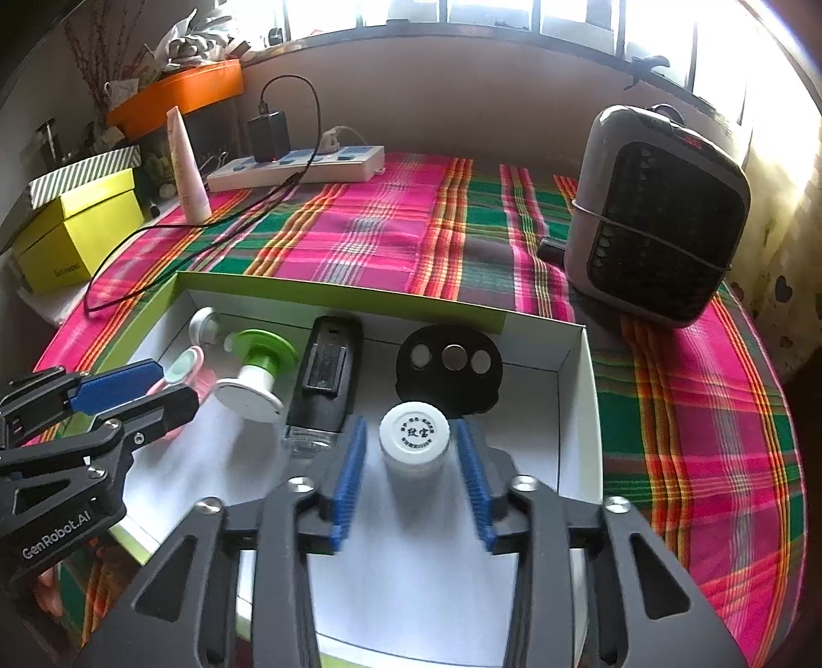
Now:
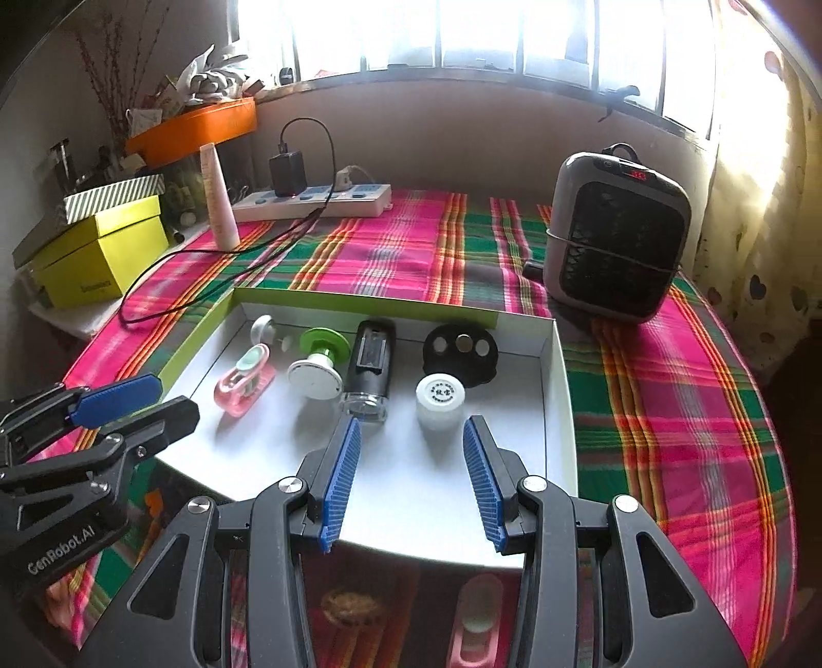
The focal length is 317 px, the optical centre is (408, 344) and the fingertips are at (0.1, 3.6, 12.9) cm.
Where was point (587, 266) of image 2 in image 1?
[623, 251]
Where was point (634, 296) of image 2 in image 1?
[677, 294]
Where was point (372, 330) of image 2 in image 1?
[329, 332]
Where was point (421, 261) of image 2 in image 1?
[411, 234]
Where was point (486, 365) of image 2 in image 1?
[485, 386]
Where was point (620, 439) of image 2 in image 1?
[651, 491]
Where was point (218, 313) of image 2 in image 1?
[158, 304]
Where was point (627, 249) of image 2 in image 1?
[672, 234]
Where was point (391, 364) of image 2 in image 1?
[355, 376]
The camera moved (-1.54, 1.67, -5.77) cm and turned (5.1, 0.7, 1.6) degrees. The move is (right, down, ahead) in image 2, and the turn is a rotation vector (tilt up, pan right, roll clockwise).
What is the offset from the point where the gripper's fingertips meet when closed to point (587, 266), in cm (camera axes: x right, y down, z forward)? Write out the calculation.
Same point in image 1: (623, 251)
Lens distortion: too large to triangulate
Depth ~ 21.2 cm
Right of the camera ~ 13.9 cm
Down from the camera ~ -6.1 cm
Offset = (right, down, depth) - fingertips = (13.9, -6.1, 21.2) - (0.1, 3.6, 12.9) = (13.8, -9.7, 8.3) cm
Is that point where the fingertips would close? no
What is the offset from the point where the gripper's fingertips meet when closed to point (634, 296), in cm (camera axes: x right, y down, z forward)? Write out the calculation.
Same point in image 1: (677, 294)
Lens distortion: too large to triangulate
Depth ~ 20.6 cm
Right of the camera ~ 18.3 cm
Down from the camera ~ -3.9 cm
Offset = (right, down, depth) - fingertips = (18.3, -3.9, 20.6) - (0.1, 3.6, 12.9) = (18.2, -7.5, 7.7) cm
Is that point where the fingertips would close? no
